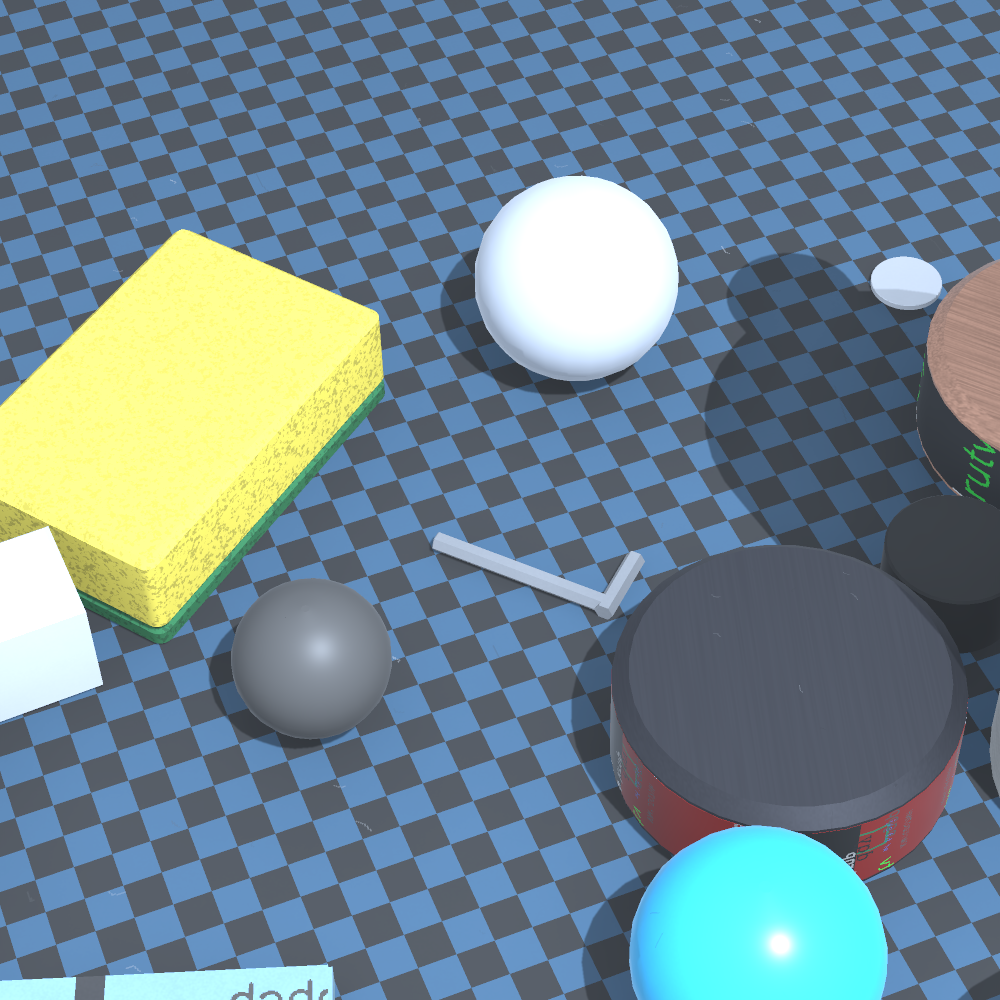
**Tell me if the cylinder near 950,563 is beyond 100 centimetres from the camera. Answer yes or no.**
No

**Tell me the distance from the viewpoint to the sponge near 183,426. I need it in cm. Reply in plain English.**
The distance from the camera to the sponge near 183,426 is 64.4 centimetres.

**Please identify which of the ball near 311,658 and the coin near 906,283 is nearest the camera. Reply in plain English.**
Looking at the ball near 311,658 and the coin near 906,283, what sits nearer the lens is the ball.

